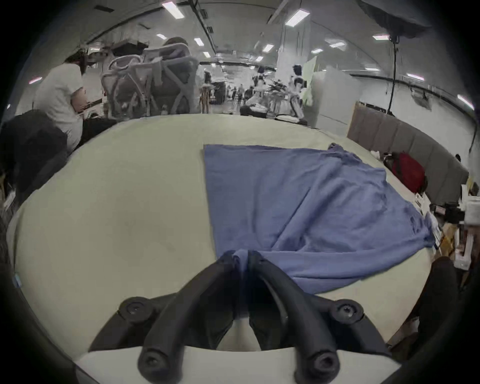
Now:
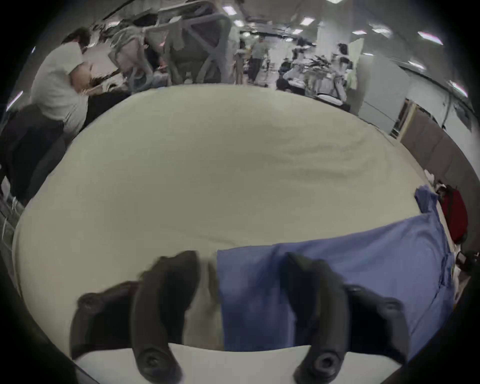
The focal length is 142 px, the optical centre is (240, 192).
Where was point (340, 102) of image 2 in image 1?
[297, 119]
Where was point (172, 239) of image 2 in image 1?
[171, 169]
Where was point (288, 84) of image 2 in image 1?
[251, 110]
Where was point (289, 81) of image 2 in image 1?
[251, 107]
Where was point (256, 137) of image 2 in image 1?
[211, 139]
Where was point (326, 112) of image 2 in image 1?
[269, 124]
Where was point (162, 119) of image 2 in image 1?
[154, 135]
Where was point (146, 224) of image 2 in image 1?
[157, 167]
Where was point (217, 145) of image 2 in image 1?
[190, 143]
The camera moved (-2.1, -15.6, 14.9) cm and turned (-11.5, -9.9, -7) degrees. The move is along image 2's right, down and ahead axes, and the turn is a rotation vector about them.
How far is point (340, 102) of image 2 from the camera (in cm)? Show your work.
Match in image 1: (297, 119)
Lens distortion: too large to triangulate
Depth ≈ 183.7 cm
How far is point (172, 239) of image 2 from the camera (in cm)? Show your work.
Match in image 1: (171, 169)
Lens distortion: too large to triangulate
Depth ≈ 11.7 cm
